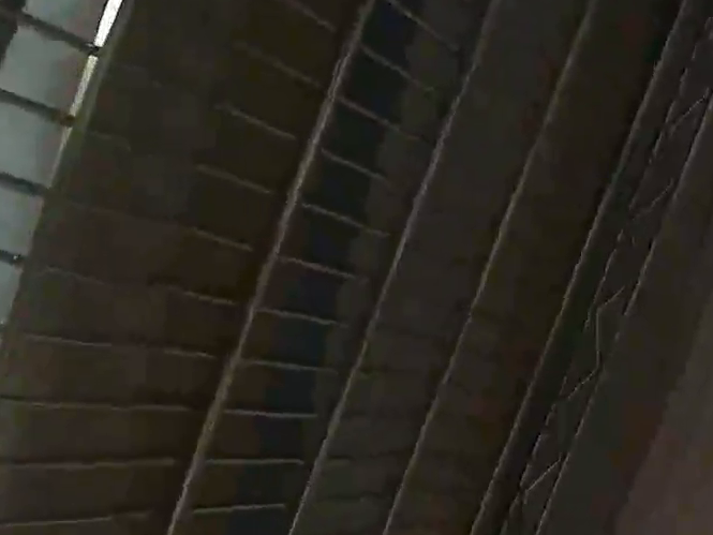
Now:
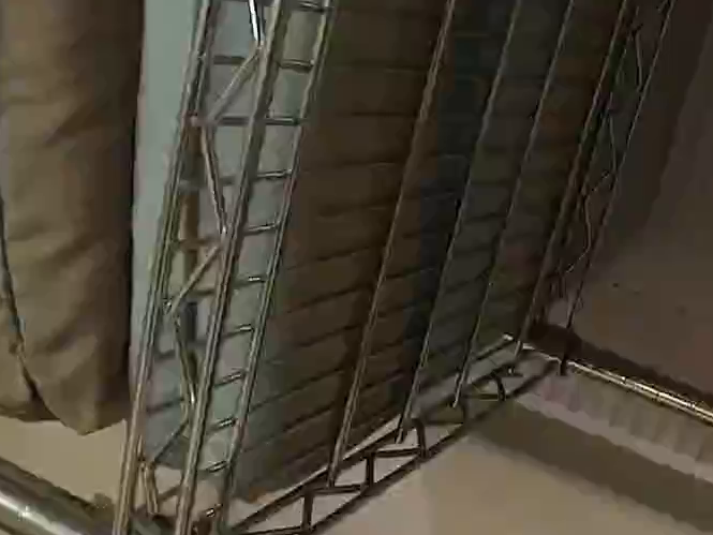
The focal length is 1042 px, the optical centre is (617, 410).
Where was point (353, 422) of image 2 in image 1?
out of view
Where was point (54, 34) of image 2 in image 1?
out of view
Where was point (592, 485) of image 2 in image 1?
out of view
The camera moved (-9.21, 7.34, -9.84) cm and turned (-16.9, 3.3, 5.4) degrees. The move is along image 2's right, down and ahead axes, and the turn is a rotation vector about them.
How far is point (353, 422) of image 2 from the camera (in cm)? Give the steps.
In image 1: out of view, so can't triangulate
Depth ≈ 52.3 cm
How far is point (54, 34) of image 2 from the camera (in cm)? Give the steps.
In image 1: out of view, so can't triangulate
Depth ≈ 38.1 cm
